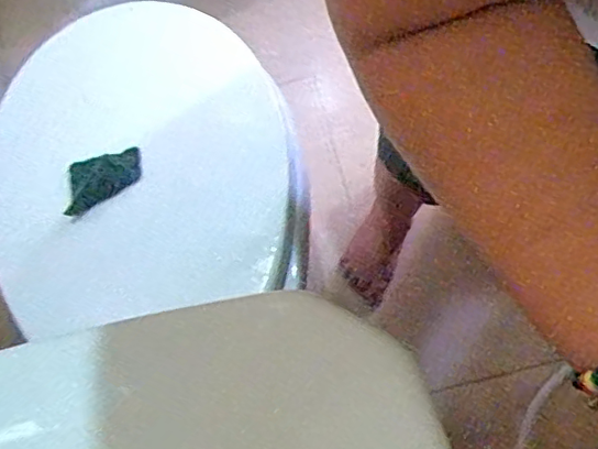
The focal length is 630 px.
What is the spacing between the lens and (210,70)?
106.7 cm

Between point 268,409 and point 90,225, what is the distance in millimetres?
428

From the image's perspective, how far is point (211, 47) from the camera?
1.08 meters

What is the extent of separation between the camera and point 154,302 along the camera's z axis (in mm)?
780

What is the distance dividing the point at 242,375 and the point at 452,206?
0.13 meters

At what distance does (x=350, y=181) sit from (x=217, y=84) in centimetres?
28.2

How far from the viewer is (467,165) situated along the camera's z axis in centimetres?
29.1

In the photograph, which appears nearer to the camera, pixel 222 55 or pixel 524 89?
pixel 524 89

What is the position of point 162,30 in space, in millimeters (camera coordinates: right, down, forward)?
(-205, -291, 943)

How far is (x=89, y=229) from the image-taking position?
0.65 m

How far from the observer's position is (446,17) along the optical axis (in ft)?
0.87

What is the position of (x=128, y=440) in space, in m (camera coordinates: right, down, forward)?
(-0.074, 0.094, 0.273)

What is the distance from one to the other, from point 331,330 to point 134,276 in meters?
0.49

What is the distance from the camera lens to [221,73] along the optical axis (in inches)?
42.94

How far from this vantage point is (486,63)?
10.76 inches

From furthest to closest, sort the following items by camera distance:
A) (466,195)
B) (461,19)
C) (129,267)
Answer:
(129,267) > (466,195) > (461,19)

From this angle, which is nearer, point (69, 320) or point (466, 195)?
point (466, 195)

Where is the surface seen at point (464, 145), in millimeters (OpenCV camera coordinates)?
(76, -36, 288)

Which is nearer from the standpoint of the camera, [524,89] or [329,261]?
[524,89]

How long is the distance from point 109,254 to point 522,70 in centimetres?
52.7

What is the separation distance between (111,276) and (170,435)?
18.53 inches

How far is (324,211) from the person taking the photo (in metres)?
1.05

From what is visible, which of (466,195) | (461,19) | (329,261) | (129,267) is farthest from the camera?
(329,261)
